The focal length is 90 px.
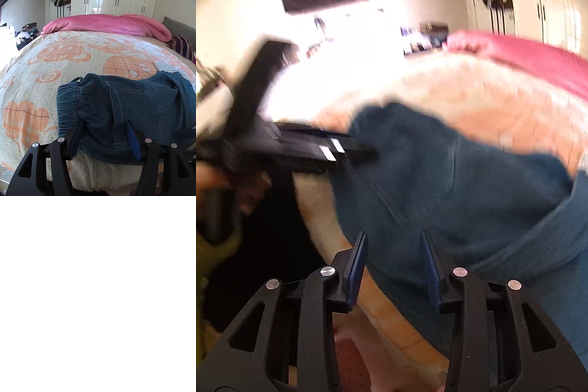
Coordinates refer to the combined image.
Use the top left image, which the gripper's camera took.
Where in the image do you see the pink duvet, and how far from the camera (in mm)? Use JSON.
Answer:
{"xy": [106, 24], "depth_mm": 621}

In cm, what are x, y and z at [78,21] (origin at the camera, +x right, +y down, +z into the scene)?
(-18.5, -65.7, 58.5)

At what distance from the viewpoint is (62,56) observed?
0.286m

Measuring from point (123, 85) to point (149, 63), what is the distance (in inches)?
10.20

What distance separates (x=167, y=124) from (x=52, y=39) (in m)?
0.669

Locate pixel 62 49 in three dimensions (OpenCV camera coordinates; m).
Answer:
(-0.150, -0.200, 0.329)

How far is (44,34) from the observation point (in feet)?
2.085

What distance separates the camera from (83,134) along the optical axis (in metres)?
0.107

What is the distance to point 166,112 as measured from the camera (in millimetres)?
140

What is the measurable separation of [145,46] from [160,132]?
1.813 feet

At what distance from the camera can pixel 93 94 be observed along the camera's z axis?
122 millimetres

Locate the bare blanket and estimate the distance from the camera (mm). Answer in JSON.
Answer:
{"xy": [48, 84], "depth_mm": 195}

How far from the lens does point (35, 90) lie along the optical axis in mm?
181

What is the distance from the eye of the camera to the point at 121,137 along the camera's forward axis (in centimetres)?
10.6

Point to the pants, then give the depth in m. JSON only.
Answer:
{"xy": [133, 108], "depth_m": 0.130}

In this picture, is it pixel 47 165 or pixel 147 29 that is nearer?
pixel 47 165

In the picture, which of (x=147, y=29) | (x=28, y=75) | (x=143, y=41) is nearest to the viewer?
(x=28, y=75)

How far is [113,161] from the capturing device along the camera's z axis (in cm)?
10.0

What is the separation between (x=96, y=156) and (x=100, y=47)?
38.6cm

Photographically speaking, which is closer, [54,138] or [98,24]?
[54,138]
